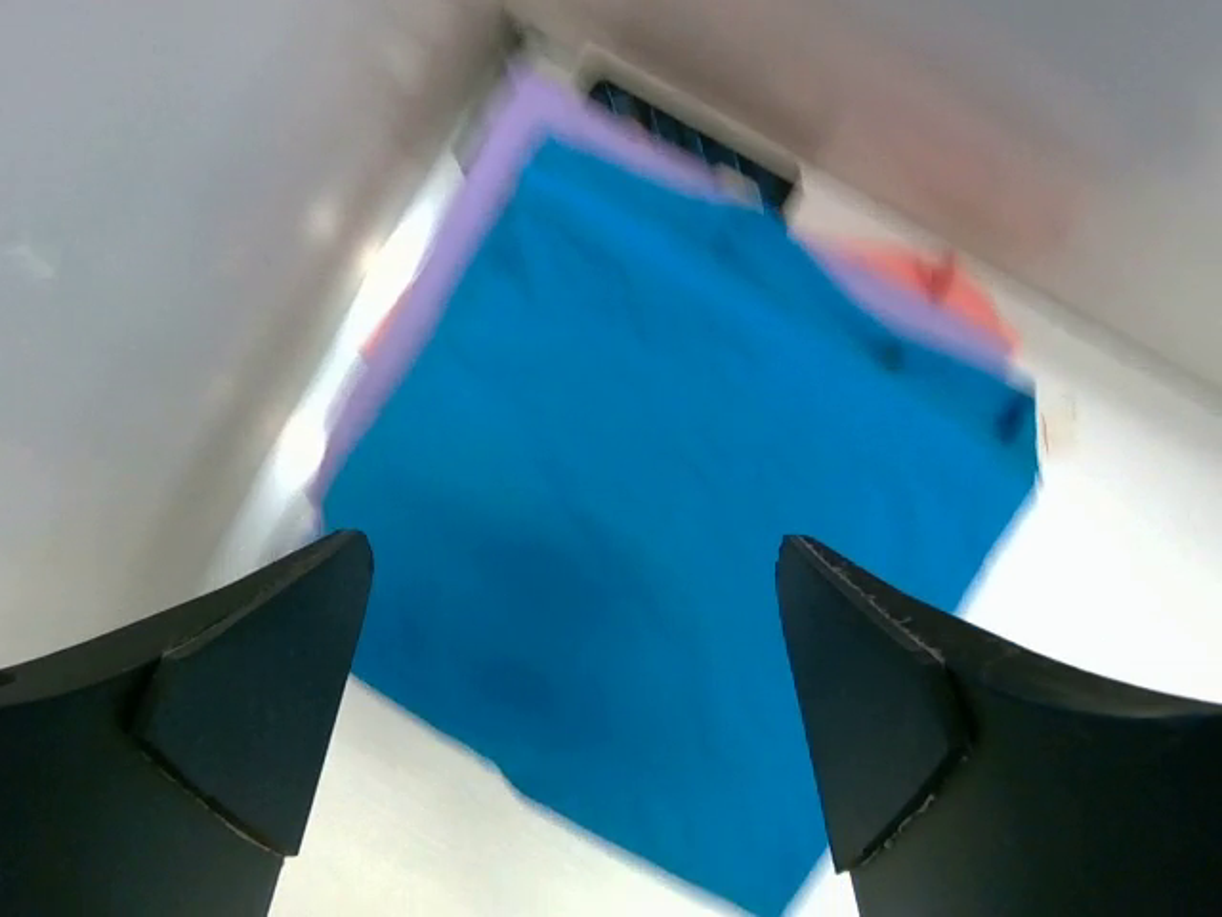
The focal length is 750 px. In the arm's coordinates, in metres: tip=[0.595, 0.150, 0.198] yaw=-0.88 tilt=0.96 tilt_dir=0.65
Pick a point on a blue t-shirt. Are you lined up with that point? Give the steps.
Blue t-shirt: pixel (671, 478)
Going straight down, the gripper lands at: (562, 534)
Offset right in the picture ≈ 0.046 m
Offset up in the picture ≈ 0.024 m
Picture right, in the arm's axes = (cos(yaw), sin(yaw)) = (cos(-0.88), sin(-0.88)) = (0.637, -0.771)
Picture up, in the arm's axes = (-sin(yaw), cos(yaw)) = (0.771, 0.637)
Move = offset right · picture right + offset up · picture up = 0.046 · (0.637, -0.771) + 0.024 · (0.771, 0.637) = (0.048, -0.020) m
New position = tip + move = (0.595, 0.150) + (0.048, -0.020) = (0.643, 0.130) m
Length of the move = √(0.048² + (-0.020)²) = 0.052 m
Lined up (within 0.02 m)? 0.052 ≥ 0.02, so no
